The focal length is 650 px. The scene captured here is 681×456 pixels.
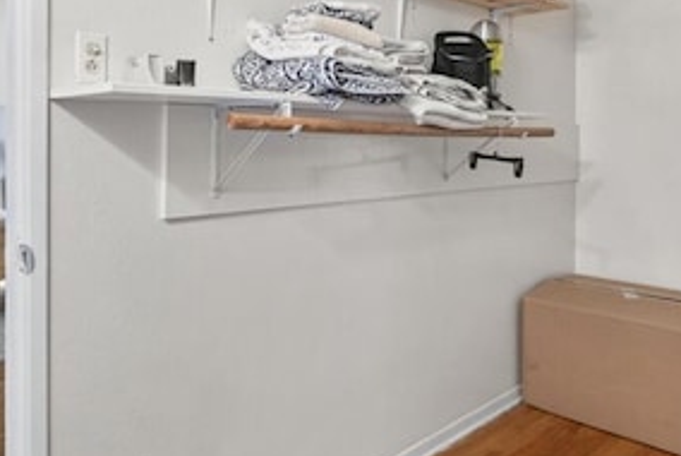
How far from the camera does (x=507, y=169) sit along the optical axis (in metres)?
2.80

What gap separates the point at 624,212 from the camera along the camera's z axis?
3.23m

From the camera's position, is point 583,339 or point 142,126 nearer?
point 142,126

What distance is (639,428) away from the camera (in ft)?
8.90

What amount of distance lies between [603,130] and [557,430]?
1.40 metres

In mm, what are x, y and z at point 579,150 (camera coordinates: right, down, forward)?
(1176, -407, 3294)

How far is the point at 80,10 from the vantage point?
1357 millimetres

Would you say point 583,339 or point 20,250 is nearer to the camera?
point 20,250

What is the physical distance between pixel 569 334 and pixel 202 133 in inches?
74.2

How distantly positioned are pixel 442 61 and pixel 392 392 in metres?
1.16

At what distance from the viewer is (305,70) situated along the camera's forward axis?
1.52 m

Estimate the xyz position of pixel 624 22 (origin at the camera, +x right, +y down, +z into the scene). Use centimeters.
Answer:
(135, -99, 308)

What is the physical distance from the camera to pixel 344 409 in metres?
2.19

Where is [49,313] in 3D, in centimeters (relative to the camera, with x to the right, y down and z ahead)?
(-63, 17, 141)

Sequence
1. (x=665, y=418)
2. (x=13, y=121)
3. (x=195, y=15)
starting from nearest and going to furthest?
(x=13, y=121) → (x=195, y=15) → (x=665, y=418)

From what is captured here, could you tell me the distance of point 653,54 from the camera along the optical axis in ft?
9.96

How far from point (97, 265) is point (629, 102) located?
2624 millimetres

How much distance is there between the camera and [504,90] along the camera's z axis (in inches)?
108

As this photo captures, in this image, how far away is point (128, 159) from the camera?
1.51 metres

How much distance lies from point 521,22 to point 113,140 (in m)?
2.00

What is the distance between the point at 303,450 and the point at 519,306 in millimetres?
1354

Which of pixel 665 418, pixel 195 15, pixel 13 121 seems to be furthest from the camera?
pixel 665 418

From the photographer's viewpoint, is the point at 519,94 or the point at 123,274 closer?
the point at 123,274
